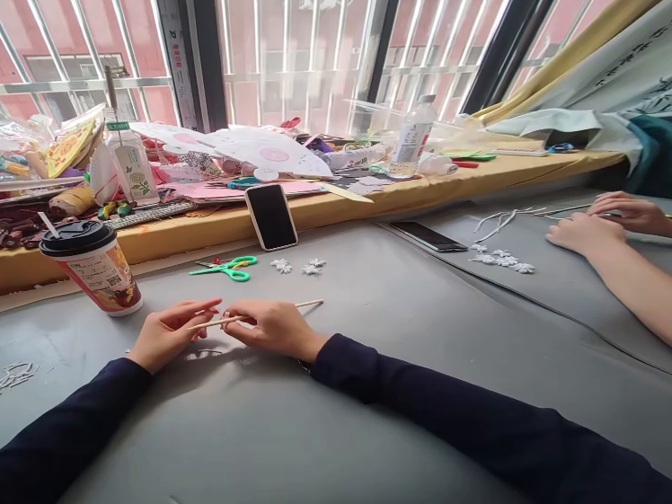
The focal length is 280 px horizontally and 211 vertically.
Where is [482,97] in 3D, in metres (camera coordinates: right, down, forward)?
(0.602, -0.906, 1.625)

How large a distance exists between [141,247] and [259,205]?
24.7cm

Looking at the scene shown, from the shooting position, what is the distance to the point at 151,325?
0.262 m

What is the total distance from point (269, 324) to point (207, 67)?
1.052 meters

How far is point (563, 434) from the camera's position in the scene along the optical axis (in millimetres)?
269

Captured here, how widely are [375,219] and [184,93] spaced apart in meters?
0.817

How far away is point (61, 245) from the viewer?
251 mm

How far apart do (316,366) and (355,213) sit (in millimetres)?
473

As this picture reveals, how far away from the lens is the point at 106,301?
1.037ft

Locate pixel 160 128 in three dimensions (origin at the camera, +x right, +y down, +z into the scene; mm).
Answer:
(-462, -454, 692)

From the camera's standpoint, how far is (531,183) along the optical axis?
1.046 m

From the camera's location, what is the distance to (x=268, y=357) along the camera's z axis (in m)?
0.325

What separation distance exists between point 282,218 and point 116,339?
405 mm

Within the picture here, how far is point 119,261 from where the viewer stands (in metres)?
0.303

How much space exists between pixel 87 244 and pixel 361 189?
0.592 meters

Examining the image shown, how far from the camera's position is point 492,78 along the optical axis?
62.17 inches

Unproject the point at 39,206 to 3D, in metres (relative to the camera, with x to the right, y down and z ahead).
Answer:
(-0.625, -0.140, 0.454)

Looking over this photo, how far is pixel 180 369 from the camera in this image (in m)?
0.285
